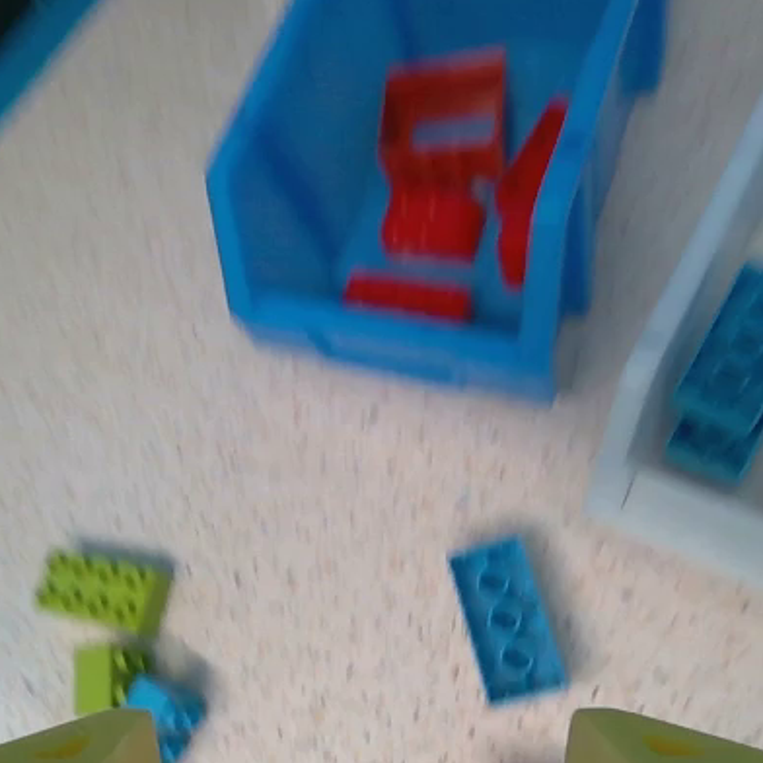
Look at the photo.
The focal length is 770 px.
- Suppose the white bin @ column 738, row 544 gets bumped rightward in the photo. Does that move it toward the centre? Return JSON.
- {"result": "no"}
- If this photo were placed immediately to the left of another photo, would the white bin @ column 738, row 544 be closer to the join than to this photo's outer edge? Return JSON.
- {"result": "yes"}
